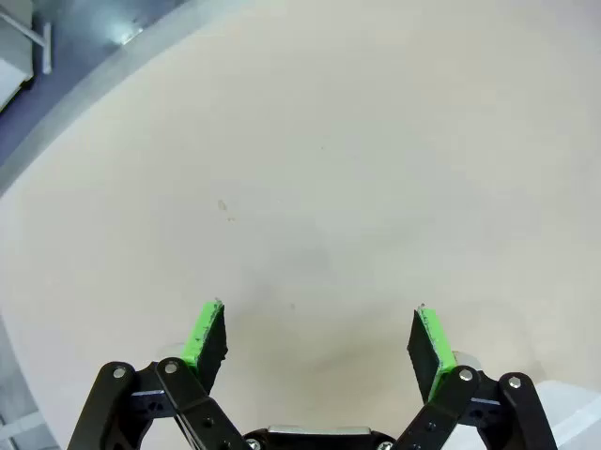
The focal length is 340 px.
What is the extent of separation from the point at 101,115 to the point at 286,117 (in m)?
0.178

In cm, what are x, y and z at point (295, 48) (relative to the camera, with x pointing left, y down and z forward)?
(-0.2, -16.6, 27.7)

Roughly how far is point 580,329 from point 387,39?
12.97 inches

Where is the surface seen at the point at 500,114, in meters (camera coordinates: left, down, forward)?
(-0.192, -0.109, 0.261)

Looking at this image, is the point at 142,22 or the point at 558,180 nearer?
the point at 558,180

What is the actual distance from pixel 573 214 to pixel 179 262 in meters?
0.354

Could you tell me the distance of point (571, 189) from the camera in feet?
0.813

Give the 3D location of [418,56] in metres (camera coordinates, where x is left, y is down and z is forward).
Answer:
(-0.116, -0.163, 0.273)

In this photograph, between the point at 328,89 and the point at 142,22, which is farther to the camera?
the point at 142,22

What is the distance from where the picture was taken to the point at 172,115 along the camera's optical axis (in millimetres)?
270

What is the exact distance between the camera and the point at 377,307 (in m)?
0.240

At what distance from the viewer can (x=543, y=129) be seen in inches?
10.14

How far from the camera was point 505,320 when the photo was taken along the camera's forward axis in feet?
0.763

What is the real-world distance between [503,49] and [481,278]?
0.786ft

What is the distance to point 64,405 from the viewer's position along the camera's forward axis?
233 millimetres

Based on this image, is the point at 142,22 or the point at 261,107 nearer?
the point at 261,107

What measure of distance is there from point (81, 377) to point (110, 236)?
0.422 ft

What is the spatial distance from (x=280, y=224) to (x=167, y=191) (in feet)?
0.313

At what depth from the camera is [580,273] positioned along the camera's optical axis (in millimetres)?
235

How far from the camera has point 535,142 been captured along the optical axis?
256 mm

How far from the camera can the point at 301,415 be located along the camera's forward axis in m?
0.229
